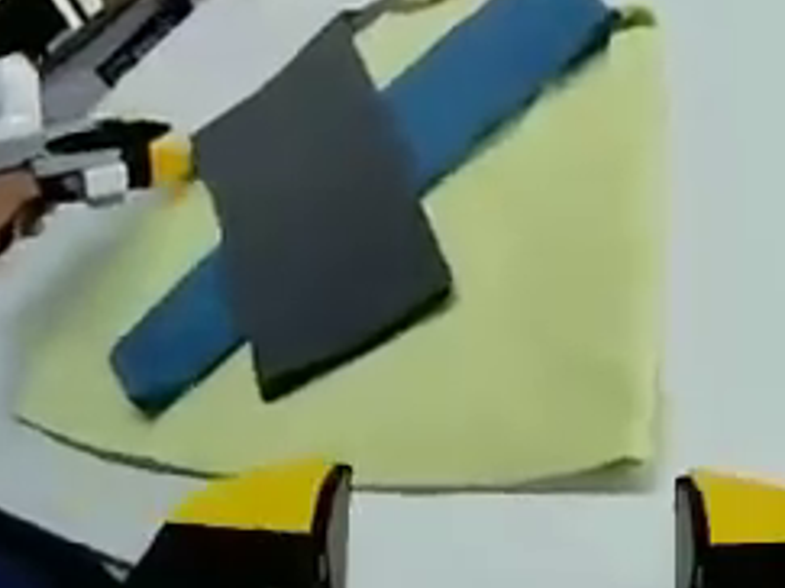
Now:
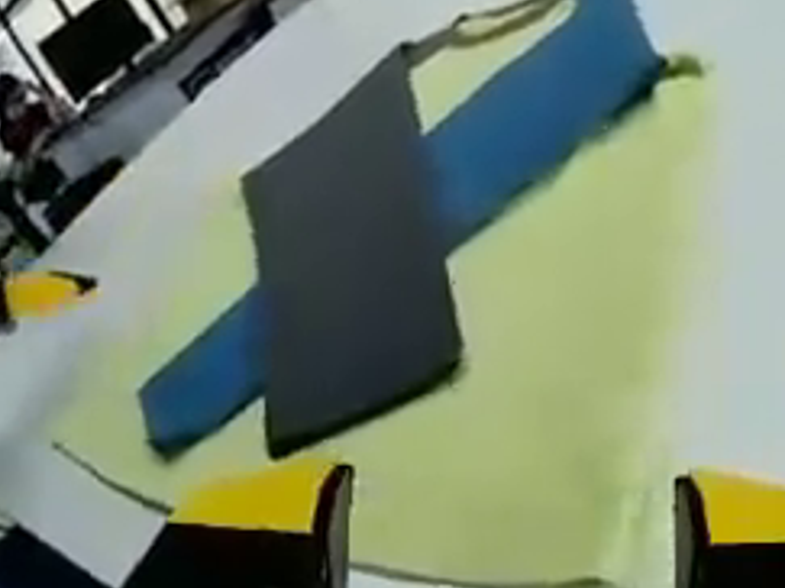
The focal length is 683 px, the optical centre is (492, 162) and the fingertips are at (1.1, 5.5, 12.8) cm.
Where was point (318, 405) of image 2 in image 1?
[308, 343]
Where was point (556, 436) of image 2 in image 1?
[545, 355]
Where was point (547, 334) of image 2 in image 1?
[527, 266]
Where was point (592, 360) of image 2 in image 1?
[573, 288]
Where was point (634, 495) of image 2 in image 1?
[627, 402]
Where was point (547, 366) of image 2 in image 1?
[530, 295]
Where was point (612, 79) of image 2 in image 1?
[565, 32]
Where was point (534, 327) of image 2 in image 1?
[514, 260]
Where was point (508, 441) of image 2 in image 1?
[501, 360]
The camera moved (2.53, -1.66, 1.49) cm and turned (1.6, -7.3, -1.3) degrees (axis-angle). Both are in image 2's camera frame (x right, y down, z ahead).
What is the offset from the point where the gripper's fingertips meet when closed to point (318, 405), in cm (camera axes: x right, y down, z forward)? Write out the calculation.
Same point in image 1: (308, 343)
Lens distortion: significant, but it mostly cancels in the depth
Corrected for the turn = (308, 343) rotated by (-1.6, 7.3, 1.3) degrees = (394, 355)
Parallax in x = 394 - 318 = 76 px
Pixels from centre = 394 - 492 = -98 px
Depth = (focal length * move right - pixels from centre * move ahead) / parallax = (683 * 2.53 - (-98) * 1.49) / 76 = (1727.99 - (-146.02)) / 76 = 1874.01 / 76 = 24.7 cm
Right of the camera ≈ -6.8 cm
Down from the camera ≈ 9.5 cm
From the fingertips = (right, down, depth) - fingertips = (-6.8, 9.5, 24.7) - (1.1, 5.5, 12.8) = (-7.9, 4.0, 11.9) cm
Between the fingers? no
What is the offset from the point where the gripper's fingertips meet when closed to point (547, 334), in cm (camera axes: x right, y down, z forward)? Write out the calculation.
Same point in image 1: (527, 266)
Lens distortion: small
Corrected for the turn = (527, 266) rotated by (-1.6, 7.3, 1.3) degrees = (613, 289)
Parallax in x = 613 - 547 = 66 px
Pixels from centre = 613 - 492 = 121 px
Depth = (focal length * move right - pixels from centre * move ahead) / parallax = (683 * 2.53 - 121 * 1.49) / 66 = (1727.99 - 180.29) / 66 = 1547.7 / 66 = 23.4 cm
Right of the camera ≈ 1.9 cm
Down from the camera ≈ 6.1 cm
From the fingertips = (right, down, depth) - fingertips = (1.9, 6.1, 23.4) - (1.1, 5.5, 12.8) = (0.8, 0.6, 10.6) cm
Between the fingers? no
